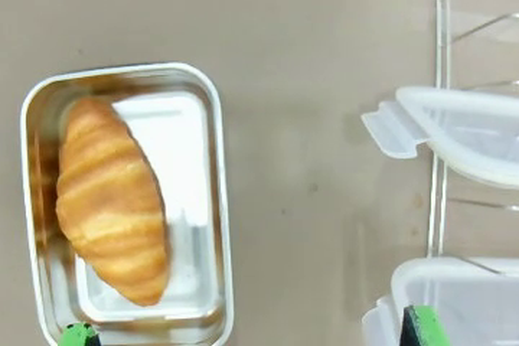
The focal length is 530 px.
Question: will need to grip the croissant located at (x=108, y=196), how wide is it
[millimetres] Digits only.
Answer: 70

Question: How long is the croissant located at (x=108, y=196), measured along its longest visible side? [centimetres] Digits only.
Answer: 13.4

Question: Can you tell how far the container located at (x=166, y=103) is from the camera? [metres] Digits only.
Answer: 0.363

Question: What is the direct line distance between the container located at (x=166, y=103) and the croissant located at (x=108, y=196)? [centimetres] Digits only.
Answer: 8.4

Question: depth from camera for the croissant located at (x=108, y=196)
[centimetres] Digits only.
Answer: 32.3

